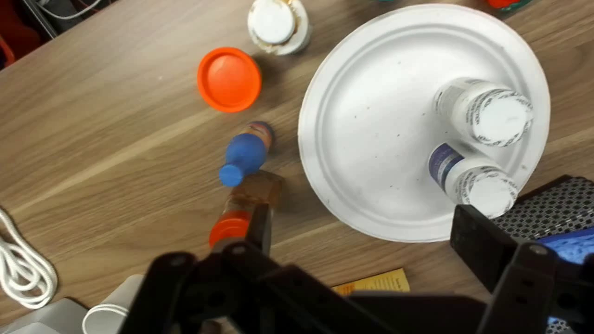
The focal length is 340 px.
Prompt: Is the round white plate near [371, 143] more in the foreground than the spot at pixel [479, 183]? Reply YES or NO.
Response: NO

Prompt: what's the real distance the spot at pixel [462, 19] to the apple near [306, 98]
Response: I can't tell, because I don't see any apple.

